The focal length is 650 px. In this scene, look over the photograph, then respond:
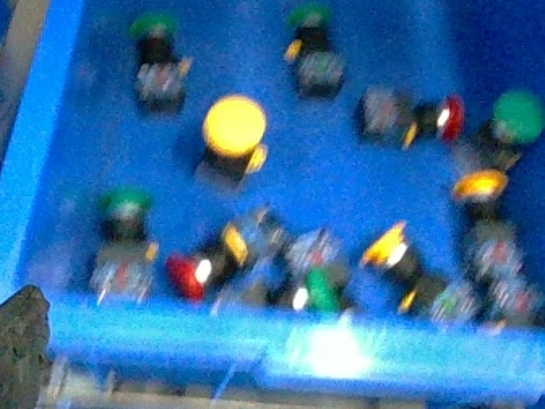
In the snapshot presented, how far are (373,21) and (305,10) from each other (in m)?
0.069

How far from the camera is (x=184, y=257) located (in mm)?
403

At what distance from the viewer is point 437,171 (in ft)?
1.622

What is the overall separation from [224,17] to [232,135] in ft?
0.566

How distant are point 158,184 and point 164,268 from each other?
0.065 metres

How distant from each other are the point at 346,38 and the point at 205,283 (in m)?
0.277

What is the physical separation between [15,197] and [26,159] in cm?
1.9

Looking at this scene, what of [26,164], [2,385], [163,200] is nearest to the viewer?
[2,385]

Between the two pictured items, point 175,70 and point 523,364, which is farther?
point 175,70

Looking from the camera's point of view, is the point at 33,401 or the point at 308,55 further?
the point at 308,55

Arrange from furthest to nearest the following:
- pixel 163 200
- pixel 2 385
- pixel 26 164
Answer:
1. pixel 163 200
2. pixel 26 164
3. pixel 2 385

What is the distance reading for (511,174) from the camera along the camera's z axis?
48.7 cm

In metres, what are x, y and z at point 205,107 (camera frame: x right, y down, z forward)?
(-0.052, -0.074, 0.491)

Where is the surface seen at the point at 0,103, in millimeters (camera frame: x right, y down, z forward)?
(-192, -71, 445)

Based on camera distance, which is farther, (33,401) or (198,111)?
(198,111)

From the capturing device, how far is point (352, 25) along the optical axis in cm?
56.8

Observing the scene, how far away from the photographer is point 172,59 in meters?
0.481

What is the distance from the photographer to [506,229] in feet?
1.511

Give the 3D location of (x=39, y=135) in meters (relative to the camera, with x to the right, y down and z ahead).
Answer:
(-0.101, -0.030, 0.275)

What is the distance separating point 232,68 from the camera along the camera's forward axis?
0.517 meters

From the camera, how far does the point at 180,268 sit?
1.265 ft

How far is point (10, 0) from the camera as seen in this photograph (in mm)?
520

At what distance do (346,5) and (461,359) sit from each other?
394mm
